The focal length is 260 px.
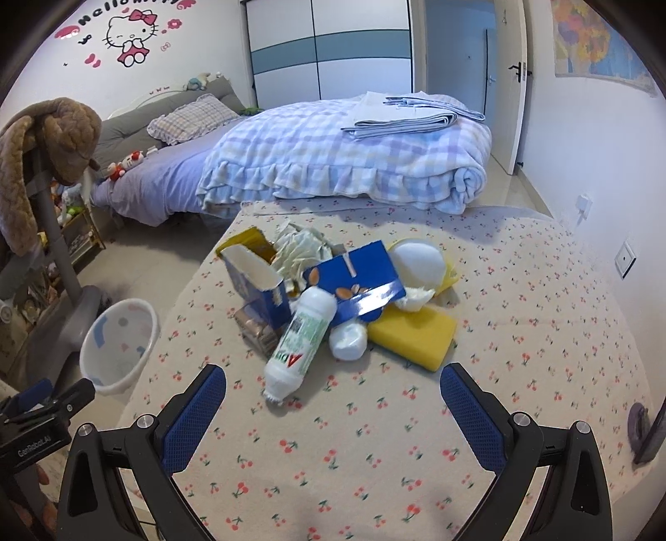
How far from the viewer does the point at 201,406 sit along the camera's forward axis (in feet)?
0.269

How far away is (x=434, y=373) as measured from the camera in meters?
0.249

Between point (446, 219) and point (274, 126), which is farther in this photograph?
point (274, 126)

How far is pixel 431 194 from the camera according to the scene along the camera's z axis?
0.414m

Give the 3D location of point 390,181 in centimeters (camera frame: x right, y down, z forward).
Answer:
(9.7, -19.7, 41.6)

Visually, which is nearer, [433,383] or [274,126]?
[433,383]

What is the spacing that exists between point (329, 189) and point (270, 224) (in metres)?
0.132

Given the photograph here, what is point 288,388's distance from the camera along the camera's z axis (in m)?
0.223

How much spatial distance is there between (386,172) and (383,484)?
44.9cm

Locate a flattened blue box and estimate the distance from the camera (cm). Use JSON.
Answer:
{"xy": [356, 285], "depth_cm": 27.0}

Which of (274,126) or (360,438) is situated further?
(274,126)

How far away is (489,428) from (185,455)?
10.2cm

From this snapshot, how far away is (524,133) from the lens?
4.440ft

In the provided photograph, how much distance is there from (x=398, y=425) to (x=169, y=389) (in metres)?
0.259

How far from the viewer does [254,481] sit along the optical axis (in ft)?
0.587

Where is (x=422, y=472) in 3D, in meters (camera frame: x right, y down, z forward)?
(0.077, 0.160, 0.178)

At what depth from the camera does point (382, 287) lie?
0.266m

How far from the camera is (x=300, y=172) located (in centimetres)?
45.9
